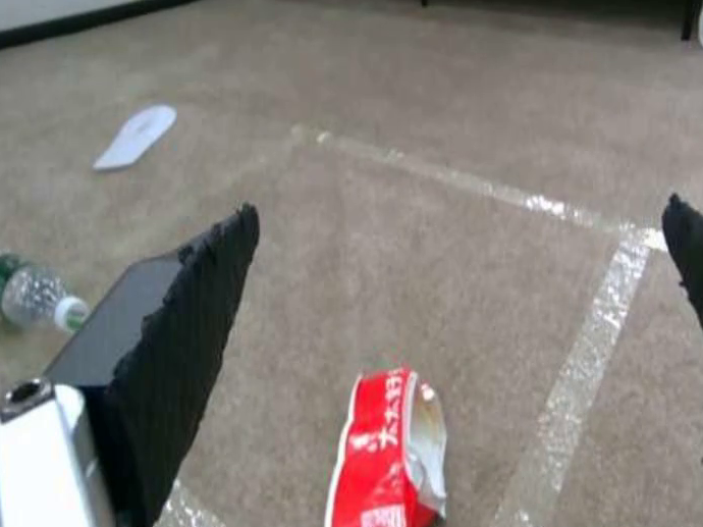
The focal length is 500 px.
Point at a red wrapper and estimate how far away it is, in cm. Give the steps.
Position in the image: (387, 460)
Endpoints: (337, 457), (444, 457)
Size in the image = 444 - 337 = 107 px
Actual size ≈ 10.0 cm
Distance = focal length · actual size / size in the image = 500 · 10.0 / 107 = 46.7 cm
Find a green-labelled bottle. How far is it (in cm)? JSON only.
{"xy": [25, 292], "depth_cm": 62.6}
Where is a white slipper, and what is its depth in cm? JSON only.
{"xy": [136, 135], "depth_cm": 110.6}
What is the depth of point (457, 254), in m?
0.73
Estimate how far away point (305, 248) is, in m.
0.76
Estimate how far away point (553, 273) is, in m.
0.69
